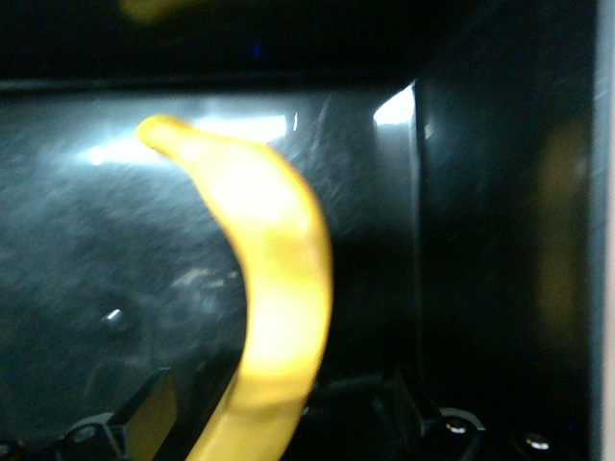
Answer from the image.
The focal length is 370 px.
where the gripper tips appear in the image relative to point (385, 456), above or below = Above.
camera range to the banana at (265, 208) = 14 cm.
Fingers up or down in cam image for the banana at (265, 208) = Up.
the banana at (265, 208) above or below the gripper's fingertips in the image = Above.
